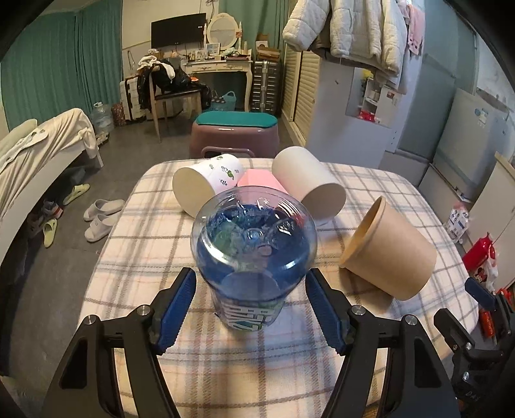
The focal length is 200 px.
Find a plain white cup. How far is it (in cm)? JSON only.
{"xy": [309, 183], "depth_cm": 20.9}
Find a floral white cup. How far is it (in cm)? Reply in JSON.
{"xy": [206, 183], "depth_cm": 20.7}
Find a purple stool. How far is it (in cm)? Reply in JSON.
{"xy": [235, 135], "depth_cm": 61.8}
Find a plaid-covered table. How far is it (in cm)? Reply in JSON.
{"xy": [135, 257], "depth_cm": 20.1}
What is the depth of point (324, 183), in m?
0.20
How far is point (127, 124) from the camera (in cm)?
206.8
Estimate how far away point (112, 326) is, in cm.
6.2
